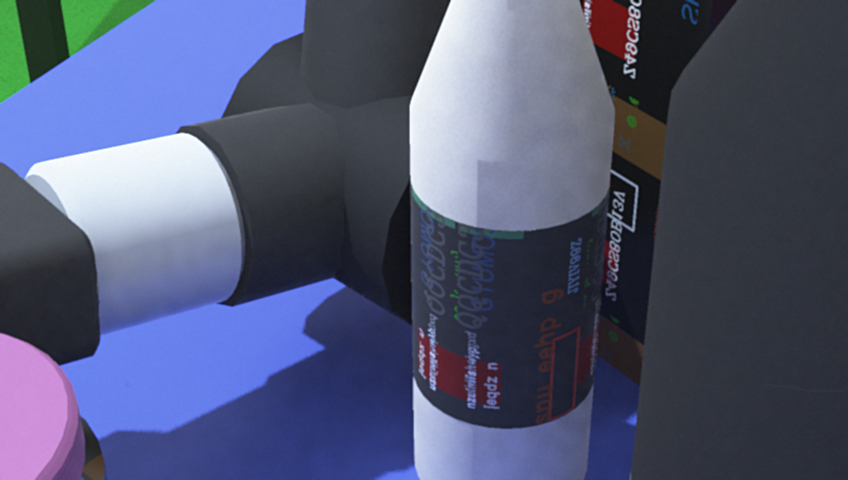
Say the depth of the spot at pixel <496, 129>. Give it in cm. It's roughly 39.3cm from the lens.
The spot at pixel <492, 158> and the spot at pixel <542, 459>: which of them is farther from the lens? The spot at pixel <542, 459> is the more distant one.
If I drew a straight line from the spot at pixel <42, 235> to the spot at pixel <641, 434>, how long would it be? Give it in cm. About 22.2cm, straight-line.
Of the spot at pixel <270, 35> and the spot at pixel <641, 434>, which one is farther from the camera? The spot at pixel <270, 35>, I'd say.
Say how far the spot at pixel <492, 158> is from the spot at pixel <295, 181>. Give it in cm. Estimated: 9.2cm.
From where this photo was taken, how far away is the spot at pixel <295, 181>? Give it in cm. 46.4cm, roughly.
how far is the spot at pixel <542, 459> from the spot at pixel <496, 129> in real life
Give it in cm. 12.3cm or so.
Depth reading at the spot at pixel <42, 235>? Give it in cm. About 41.3cm from the camera.
